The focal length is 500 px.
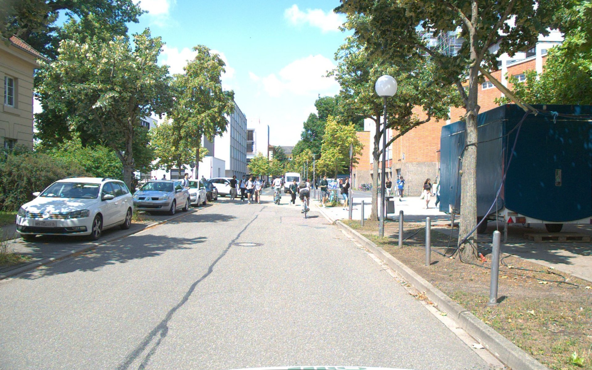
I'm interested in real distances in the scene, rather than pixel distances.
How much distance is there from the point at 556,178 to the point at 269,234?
300 inches

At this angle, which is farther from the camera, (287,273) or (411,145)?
(411,145)

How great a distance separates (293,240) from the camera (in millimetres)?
13116

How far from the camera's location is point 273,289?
23.9ft

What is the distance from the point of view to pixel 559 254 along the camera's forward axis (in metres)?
9.28

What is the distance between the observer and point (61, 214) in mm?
11437

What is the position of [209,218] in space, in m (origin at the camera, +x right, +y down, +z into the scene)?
(-3.73, 1.42, 20.33)

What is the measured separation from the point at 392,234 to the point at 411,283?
613cm

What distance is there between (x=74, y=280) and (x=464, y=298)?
228 inches

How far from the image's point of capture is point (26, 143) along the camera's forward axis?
27.7 metres

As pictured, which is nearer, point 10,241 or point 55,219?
point 10,241

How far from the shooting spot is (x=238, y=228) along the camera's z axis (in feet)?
54.0

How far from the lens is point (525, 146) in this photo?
1127 cm

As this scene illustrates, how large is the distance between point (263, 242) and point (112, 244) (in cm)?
365

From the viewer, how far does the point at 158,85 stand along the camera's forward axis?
16962mm

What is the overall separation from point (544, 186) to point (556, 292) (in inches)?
211

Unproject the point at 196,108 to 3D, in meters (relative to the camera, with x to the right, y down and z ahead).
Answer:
(-6.36, -4.25, 30.38)

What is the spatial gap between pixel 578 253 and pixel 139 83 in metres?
13.0

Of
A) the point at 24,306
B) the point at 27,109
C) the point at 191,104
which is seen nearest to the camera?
the point at 24,306

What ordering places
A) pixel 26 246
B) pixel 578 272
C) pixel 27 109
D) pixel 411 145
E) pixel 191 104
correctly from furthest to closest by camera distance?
pixel 411 145, pixel 191 104, pixel 27 109, pixel 26 246, pixel 578 272

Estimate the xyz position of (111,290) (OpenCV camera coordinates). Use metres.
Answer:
(-2.68, 1.47, 7.02)

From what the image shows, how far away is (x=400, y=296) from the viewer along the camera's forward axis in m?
6.92

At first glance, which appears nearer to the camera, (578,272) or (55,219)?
(578,272)
